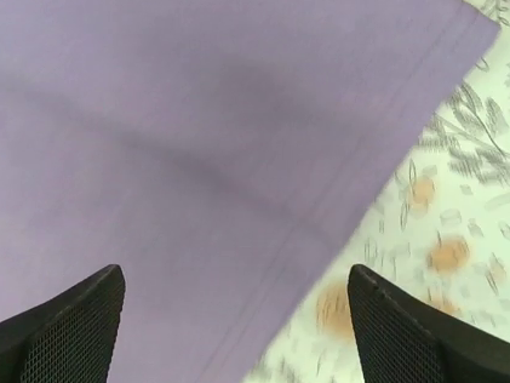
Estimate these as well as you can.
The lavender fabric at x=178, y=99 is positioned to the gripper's left.
